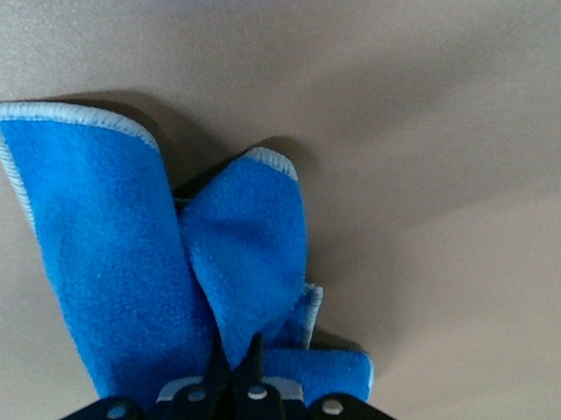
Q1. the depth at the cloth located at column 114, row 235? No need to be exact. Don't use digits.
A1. fourteen centimetres

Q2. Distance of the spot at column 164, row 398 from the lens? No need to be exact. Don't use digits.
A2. twelve centimetres

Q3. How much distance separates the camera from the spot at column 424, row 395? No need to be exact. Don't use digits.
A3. twenty-six centimetres

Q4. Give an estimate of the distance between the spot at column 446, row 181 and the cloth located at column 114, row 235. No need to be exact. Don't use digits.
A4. twelve centimetres

